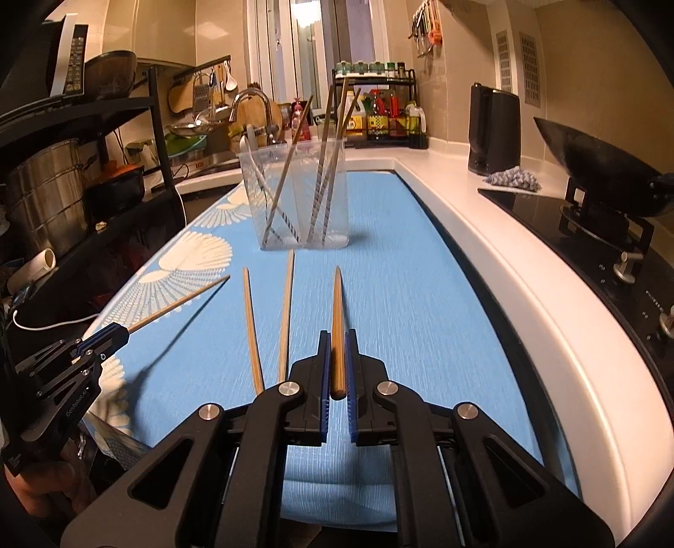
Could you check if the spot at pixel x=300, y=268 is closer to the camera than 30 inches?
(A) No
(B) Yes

(B)

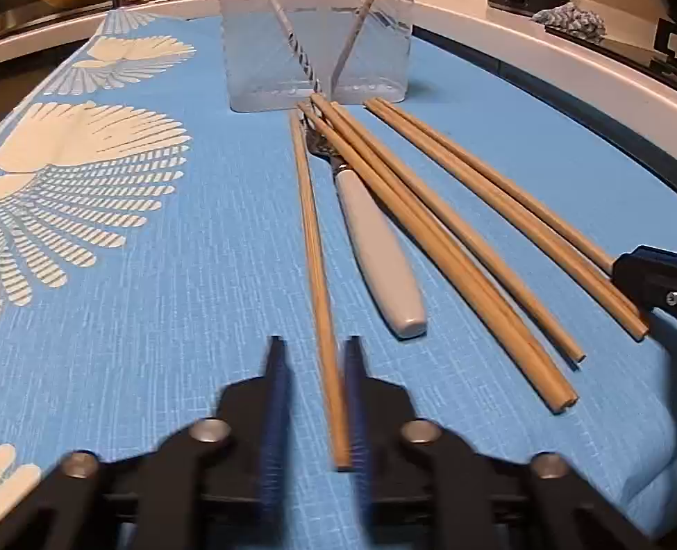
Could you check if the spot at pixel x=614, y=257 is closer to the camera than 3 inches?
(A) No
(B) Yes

(A)

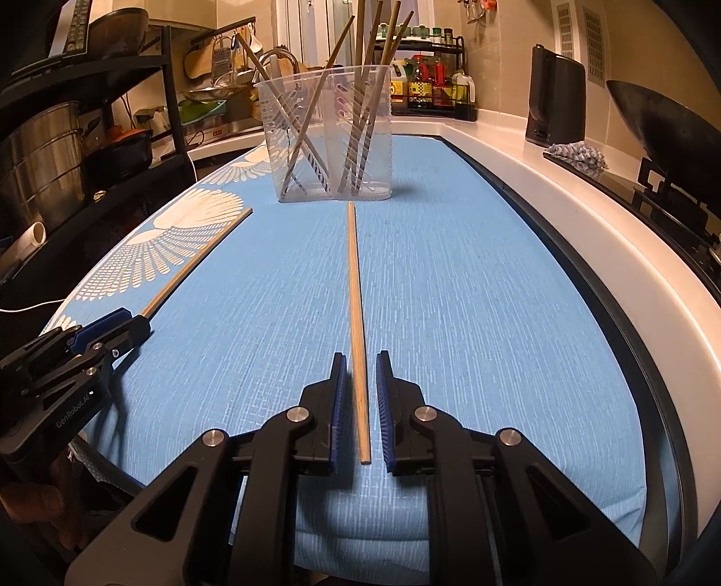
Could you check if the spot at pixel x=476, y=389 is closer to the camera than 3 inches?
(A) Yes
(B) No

(B)

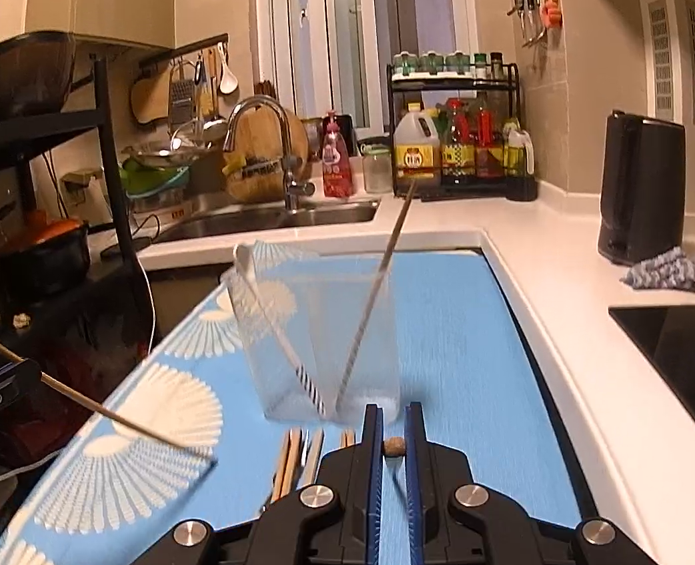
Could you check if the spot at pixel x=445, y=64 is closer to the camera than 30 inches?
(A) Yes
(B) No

(B)

